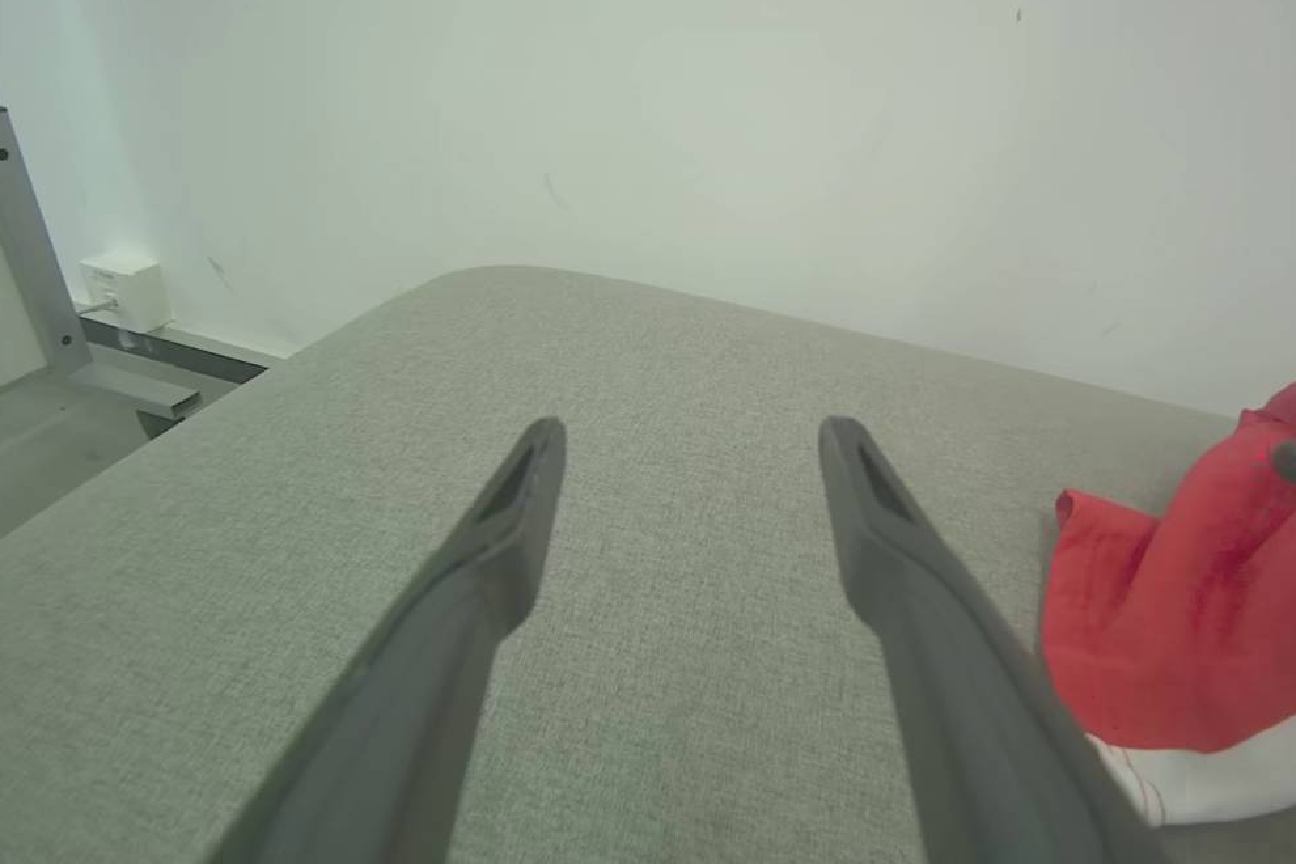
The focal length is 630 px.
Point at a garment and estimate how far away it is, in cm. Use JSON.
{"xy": [1262, 649], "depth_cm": 21.5}
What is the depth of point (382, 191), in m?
0.718
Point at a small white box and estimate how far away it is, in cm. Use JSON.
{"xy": [122, 276], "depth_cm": 80.7}
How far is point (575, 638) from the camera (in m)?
0.224
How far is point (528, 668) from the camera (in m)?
0.213
